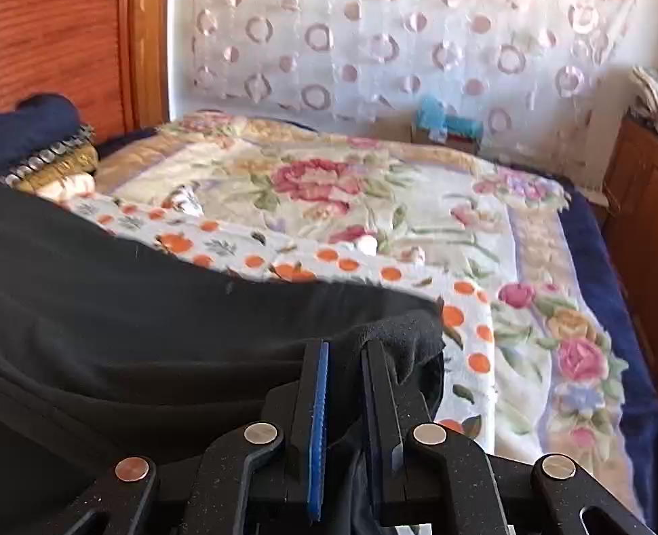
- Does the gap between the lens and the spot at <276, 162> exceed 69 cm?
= yes
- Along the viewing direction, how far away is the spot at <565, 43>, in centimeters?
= 140
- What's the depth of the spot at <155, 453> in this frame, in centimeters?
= 12
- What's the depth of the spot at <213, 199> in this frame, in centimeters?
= 99
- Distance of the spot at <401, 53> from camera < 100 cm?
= no
